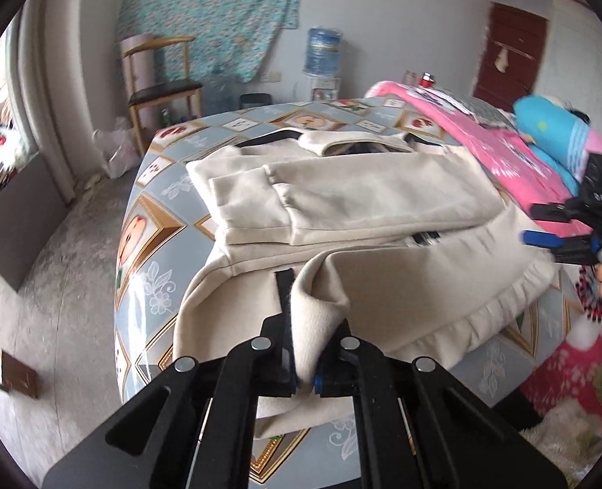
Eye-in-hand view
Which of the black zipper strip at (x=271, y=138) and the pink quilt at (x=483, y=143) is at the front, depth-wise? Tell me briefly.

The black zipper strip, it seems.

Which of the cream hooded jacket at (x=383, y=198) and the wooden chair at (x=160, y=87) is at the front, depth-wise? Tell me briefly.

The cream hooded jacket, it seems.

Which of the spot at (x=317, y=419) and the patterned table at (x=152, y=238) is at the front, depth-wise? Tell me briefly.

The spot at (x=317, y=419), it seems.

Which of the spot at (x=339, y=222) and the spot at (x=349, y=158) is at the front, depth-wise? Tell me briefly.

The spot at (x=339, y=222), it seems.

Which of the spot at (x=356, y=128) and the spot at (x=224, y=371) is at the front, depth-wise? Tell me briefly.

The spot at (x=224, y=371), it seems.

